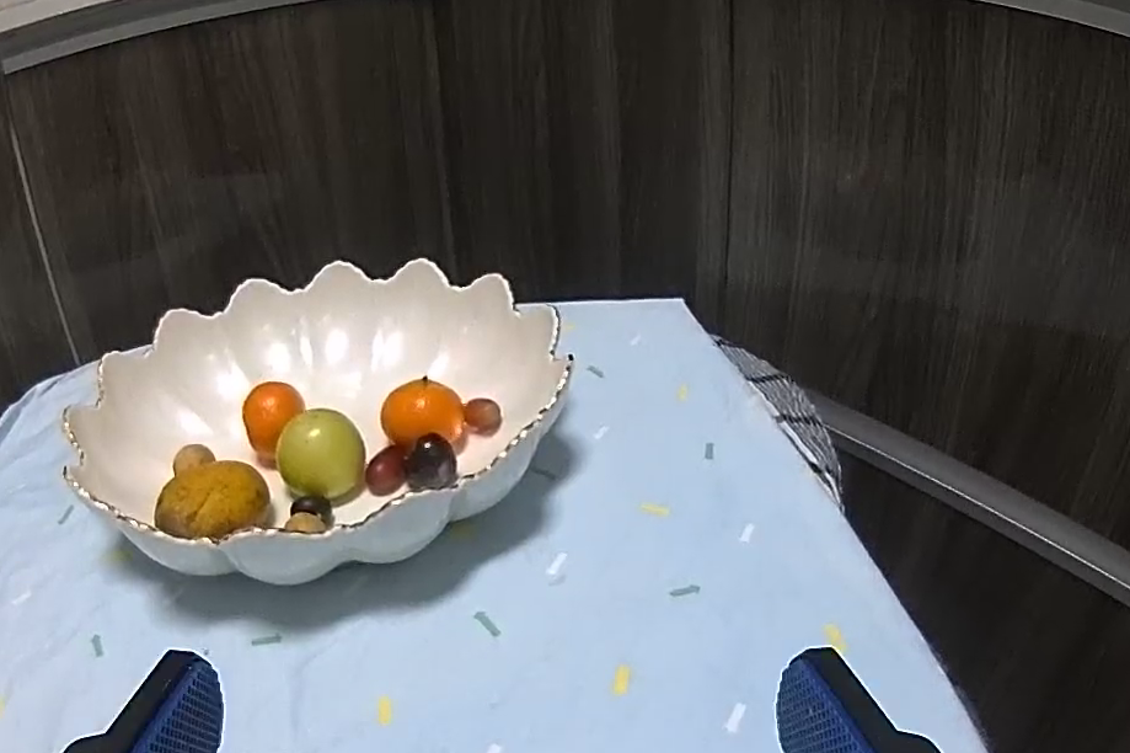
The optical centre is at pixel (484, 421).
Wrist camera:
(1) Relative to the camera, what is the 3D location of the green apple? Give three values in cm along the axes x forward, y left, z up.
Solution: 38.0, 9.0, -0.3
